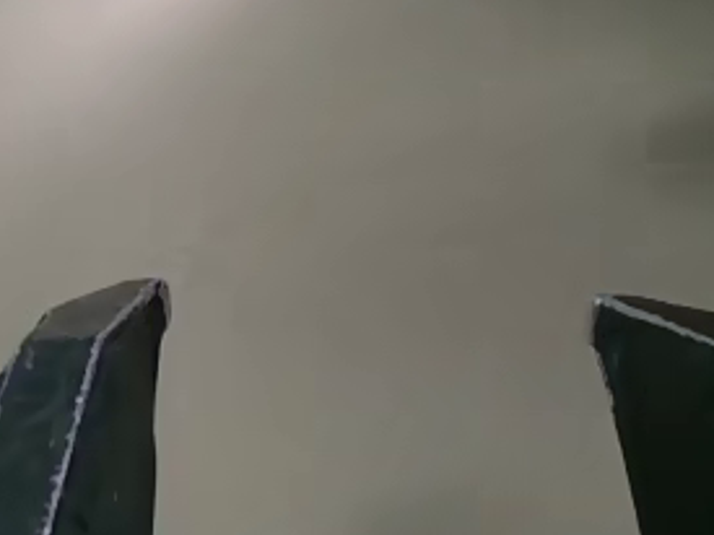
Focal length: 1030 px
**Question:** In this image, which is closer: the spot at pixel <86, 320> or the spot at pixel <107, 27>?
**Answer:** the spot at pixel <86, 320>

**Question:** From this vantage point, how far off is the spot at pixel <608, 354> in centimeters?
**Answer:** around 9.6 cm

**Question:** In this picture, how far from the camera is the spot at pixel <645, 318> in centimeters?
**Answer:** around 9.1 cm

